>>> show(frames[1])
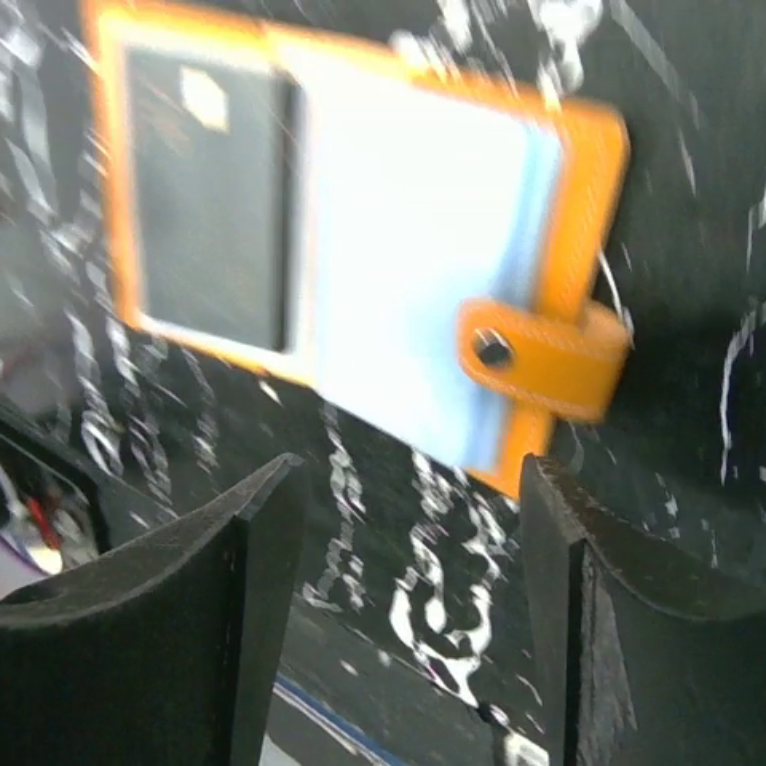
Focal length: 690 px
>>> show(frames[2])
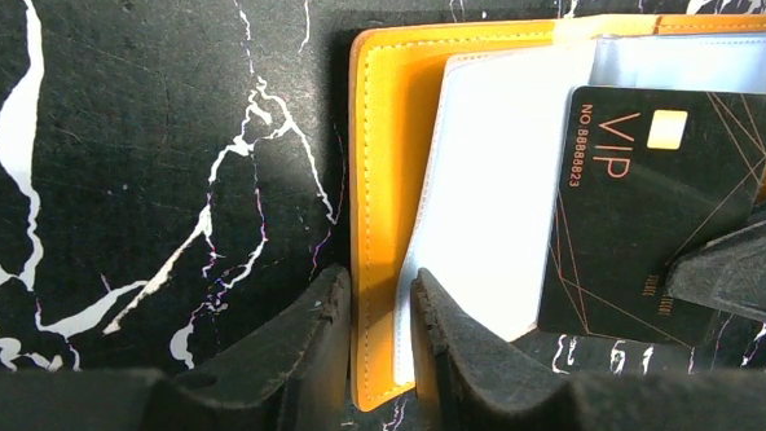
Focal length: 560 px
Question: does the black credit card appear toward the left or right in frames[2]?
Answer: Right

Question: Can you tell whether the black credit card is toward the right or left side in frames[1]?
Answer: Left

